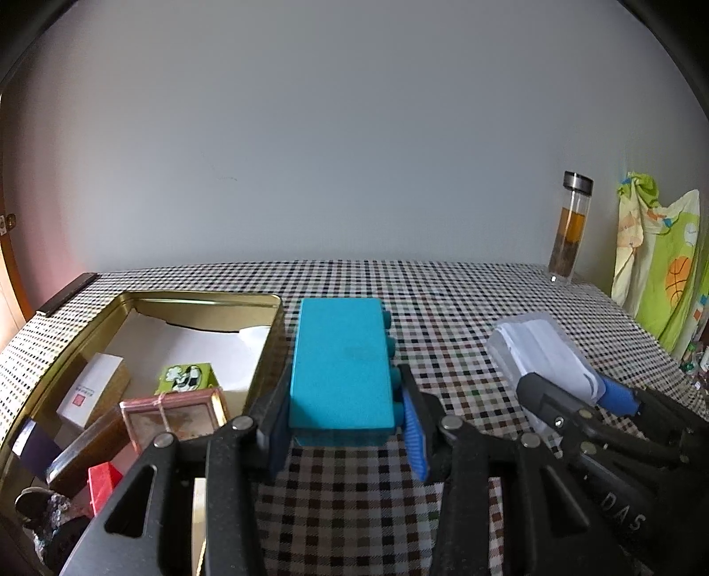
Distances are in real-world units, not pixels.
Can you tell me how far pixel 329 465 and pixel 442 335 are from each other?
0.18m

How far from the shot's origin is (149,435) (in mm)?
117

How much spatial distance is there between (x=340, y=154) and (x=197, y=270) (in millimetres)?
292

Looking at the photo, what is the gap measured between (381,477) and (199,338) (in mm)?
204

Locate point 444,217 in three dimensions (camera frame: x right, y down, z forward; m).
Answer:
(0.161, -0.141, 0.413)

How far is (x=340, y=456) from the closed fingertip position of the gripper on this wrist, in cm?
6.8

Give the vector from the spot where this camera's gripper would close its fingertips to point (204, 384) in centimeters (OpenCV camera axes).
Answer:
(-9.2, 1.8, 2.2)

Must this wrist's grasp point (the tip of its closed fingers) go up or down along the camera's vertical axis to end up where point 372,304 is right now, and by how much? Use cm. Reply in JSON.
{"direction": "up", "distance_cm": 3.4}

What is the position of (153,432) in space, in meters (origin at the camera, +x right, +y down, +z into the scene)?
(-0.115, 0.077, 0.118)

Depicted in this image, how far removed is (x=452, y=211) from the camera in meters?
0.41

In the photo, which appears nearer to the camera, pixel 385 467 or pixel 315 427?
pixel 315 427

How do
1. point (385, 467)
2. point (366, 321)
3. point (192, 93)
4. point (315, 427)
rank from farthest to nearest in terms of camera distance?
point (192, 93), point (385, 467), point (366, 321), point (315, 427)

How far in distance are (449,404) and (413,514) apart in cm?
9.3

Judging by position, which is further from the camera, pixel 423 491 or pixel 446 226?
pixel 446 226

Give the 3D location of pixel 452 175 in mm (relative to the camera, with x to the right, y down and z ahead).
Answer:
(169, -204, 376)

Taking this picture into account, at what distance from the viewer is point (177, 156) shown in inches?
13.13

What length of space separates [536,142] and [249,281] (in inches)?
21.57

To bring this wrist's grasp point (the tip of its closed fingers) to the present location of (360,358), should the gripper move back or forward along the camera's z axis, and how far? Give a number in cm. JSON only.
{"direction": "back", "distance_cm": 2.6}

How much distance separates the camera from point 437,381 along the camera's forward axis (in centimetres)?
21.3

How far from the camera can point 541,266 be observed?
463mm

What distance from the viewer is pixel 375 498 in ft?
0.42

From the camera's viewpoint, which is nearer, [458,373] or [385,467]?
[385,467]

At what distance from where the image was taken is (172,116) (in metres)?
0.29

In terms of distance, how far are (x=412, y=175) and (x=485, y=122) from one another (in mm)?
165

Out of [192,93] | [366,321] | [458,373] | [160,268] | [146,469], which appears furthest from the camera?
[160,268]

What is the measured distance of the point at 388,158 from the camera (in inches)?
14.29

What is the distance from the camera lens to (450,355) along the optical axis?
241 millimetres
